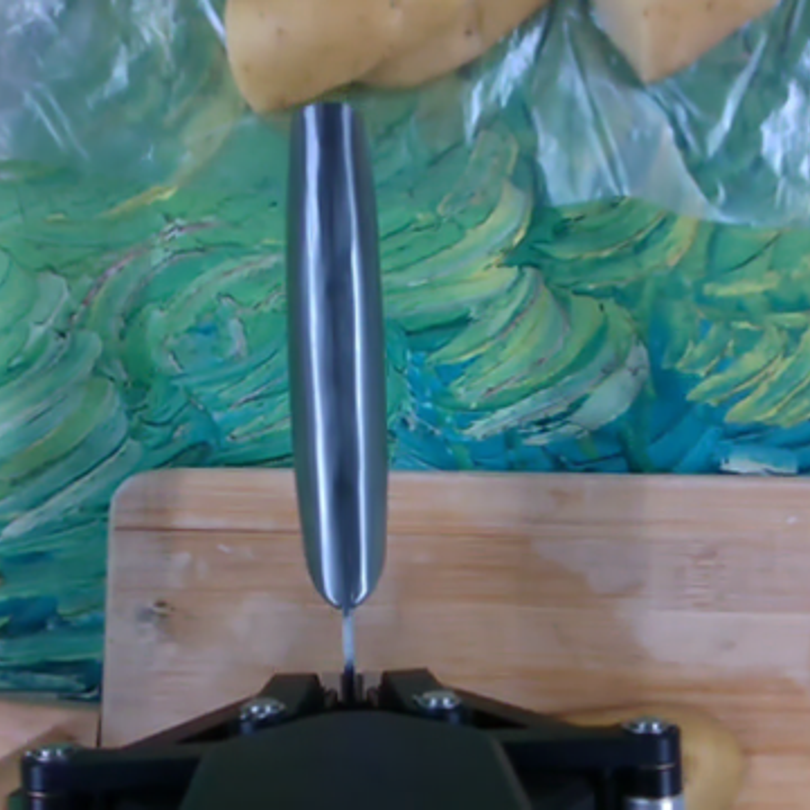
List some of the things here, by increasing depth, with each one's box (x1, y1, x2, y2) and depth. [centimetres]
- potato: [565, 704, 747, 810], 28.1 cm
- potato: [225, 0, 547, 112], 30.8 cm

